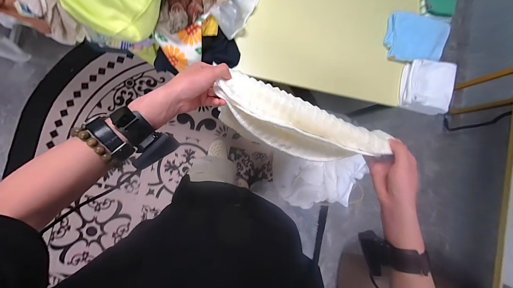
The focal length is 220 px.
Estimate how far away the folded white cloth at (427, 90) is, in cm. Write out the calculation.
Endpoints: (431, 60), (423, 113)
True span ≈ 19.9 cm
Span in the image = √((431 − 423)² + (113 − 60)²) = 54 px
Depth = focal length × true span / span in the image = 220 × 19.9 / 54 = 81.1 cm
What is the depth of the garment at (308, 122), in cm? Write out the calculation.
Endpoints: (215, 82), (387, 154)
True span ≈ 35.8 cm
Span in the image = √((387 − 215)² + (154 − 82)²) = 186 px
Depth = focal length × true span / span in the image = 220 × 35.8 / 186 = 42.3 cm
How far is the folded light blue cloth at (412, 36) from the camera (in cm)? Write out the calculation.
Endpoints: (384, 37), (448, 37)
True span ≈ 24.1 cm
Span in the image = 448 − 384 = 64 px
Depth = focal length × true span / span in the image = 220 × 24.1 / 64 = 82.8 cm
